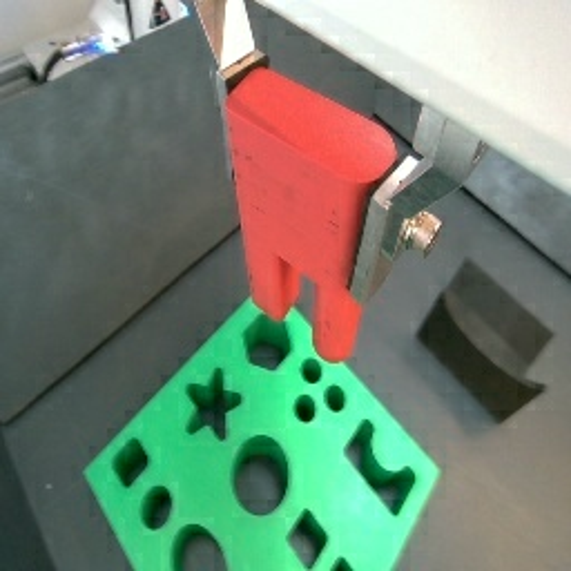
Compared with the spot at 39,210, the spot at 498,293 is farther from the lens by 3.6 inches.
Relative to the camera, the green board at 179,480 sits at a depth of 12.2 inches.
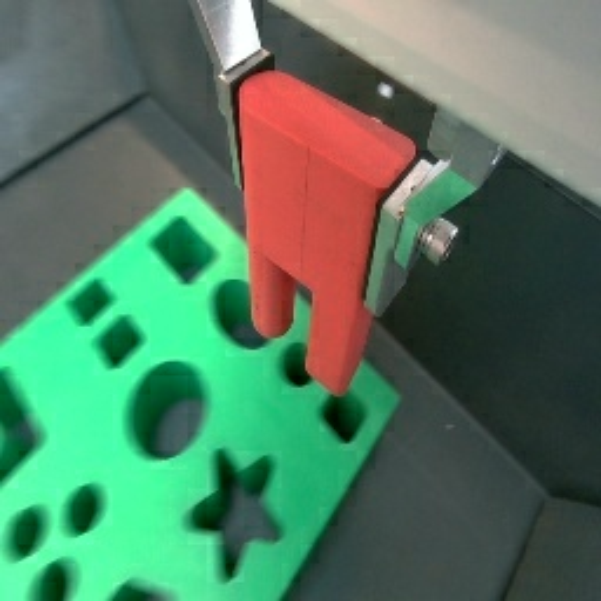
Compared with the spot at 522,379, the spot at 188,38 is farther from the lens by 4.4 inches.
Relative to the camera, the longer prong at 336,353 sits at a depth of 6.0 inches.
